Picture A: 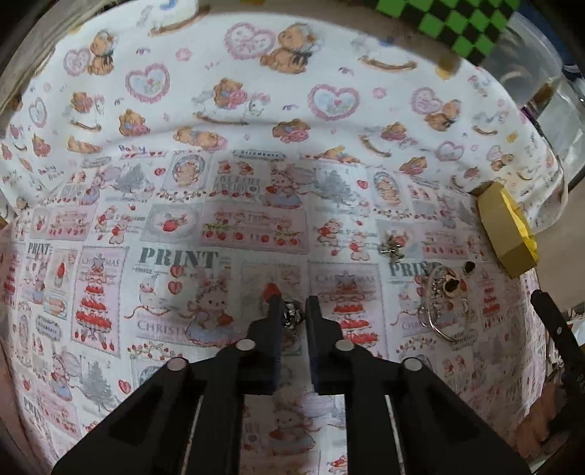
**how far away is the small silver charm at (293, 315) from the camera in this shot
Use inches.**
4.9

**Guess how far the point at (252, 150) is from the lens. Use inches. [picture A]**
7.0

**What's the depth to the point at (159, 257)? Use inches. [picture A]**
4.9

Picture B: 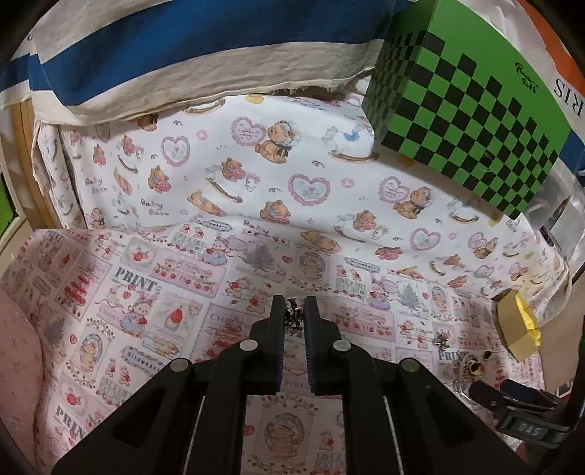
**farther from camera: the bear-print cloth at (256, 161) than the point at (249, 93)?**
yes

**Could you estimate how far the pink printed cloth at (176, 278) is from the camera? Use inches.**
7.3

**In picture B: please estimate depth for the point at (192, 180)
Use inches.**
7.9

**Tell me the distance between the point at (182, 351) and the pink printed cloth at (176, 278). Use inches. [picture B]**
2.7

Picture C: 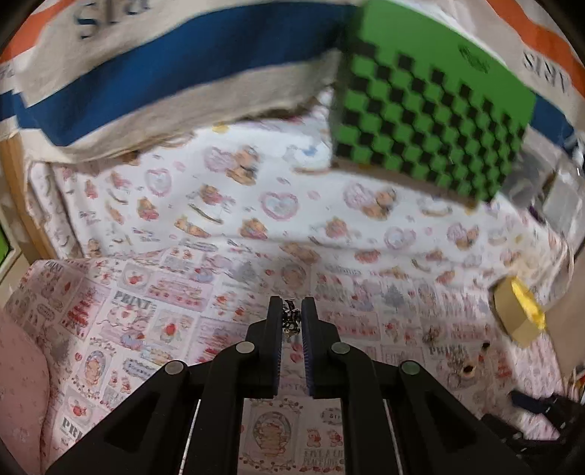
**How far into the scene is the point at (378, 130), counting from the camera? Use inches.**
5.6

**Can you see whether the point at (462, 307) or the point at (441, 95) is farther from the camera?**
point at (462, 307)

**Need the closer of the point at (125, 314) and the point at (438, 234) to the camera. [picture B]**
point at (125, 314)

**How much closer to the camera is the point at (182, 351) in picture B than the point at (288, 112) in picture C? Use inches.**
2.5

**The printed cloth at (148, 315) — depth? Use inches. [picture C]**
7.1

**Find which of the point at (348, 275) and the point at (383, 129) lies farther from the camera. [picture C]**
point at (348, 275)

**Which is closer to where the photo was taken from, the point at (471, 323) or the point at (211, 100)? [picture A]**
point at (211, 100)

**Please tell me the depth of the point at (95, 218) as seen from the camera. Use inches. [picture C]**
9.9

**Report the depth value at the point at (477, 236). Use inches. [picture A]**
7.8

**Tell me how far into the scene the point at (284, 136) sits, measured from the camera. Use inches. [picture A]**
6.6

